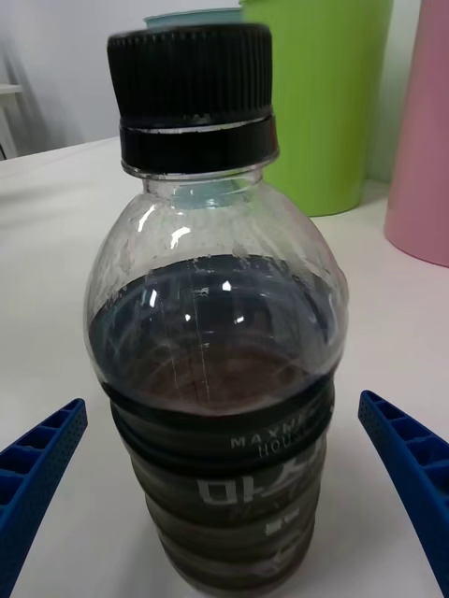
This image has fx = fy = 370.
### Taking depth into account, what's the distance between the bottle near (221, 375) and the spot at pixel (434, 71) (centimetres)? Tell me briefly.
Approximately 33.0 centimetres.

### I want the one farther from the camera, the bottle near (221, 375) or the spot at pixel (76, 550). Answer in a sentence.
The spot at pixel (76, 550), it's more distant.

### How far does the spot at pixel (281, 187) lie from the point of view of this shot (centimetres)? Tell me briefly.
Depth: 44.7 centimetres.

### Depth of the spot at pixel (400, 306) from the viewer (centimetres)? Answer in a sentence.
The spot at pixel (400, 306) sits about 29.3 centimetres away.

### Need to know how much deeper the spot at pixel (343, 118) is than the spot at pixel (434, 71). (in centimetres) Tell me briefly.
11.2 centimetres, approximately.

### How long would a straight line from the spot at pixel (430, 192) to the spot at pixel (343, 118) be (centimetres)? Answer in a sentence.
I get 13.7 centimetres.

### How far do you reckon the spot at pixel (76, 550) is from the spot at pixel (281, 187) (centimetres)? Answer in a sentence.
I get 40.4 centimetres.

